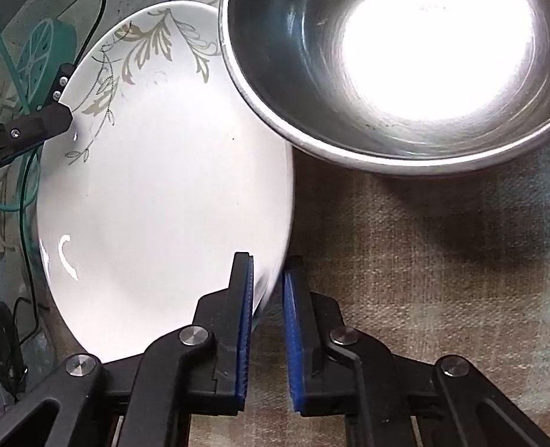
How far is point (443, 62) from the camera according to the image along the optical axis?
9.8 cm

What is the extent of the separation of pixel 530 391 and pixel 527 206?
68 millimetres

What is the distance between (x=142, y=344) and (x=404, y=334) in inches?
4.55

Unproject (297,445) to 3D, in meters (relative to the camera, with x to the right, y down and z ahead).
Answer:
(0.011, 0.101, 0.142)

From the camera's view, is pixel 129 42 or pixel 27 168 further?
pixel 27 168

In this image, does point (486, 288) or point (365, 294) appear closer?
point (486, 288)

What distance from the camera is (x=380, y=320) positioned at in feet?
0.413

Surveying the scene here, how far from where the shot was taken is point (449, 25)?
96 mm

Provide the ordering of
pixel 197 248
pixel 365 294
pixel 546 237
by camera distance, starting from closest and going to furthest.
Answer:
pixel 546 237, pixel 365 294, pixel 197 248

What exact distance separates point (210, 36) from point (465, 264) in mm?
140

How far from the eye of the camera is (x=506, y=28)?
0.278ft

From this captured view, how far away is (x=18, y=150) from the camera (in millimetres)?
161

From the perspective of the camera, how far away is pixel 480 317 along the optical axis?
0.108 meters

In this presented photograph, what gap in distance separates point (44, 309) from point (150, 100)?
10.56 inches

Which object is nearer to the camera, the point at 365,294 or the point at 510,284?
the point at 510,284

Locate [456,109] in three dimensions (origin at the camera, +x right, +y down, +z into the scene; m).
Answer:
(0.056, -0.033, 0.097)

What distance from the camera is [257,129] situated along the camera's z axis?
0.143 meters

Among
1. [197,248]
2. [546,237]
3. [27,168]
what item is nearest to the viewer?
[546,237]

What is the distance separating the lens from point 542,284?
9.7 cm

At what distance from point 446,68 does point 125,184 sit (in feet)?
0.558

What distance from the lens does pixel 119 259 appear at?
0.190 metres

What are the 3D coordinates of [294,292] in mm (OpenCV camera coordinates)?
(6, 19, 101)

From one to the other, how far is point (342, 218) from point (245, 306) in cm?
5.3
